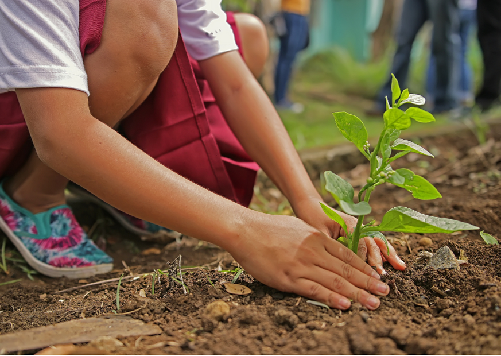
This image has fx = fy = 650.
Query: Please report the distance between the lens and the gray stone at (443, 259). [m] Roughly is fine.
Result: Around 0.74 meters
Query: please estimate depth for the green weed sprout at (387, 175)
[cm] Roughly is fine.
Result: Around 67 centimeters
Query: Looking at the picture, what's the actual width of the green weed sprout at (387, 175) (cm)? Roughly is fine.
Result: Around 17 centimeters
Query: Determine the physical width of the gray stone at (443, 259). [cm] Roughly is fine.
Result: Around 3 centimeters
